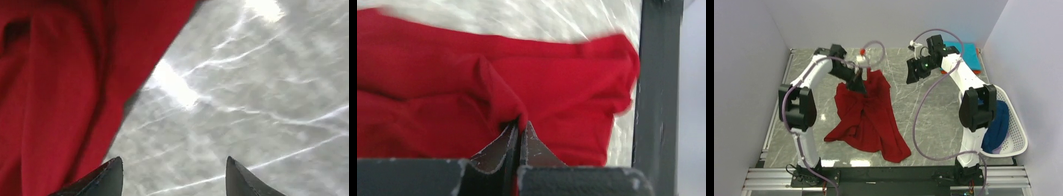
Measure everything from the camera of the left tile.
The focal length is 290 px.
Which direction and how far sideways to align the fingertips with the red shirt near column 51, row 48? 14.2 cm to the left.
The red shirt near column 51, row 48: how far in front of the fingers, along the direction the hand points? 19.3 cm.
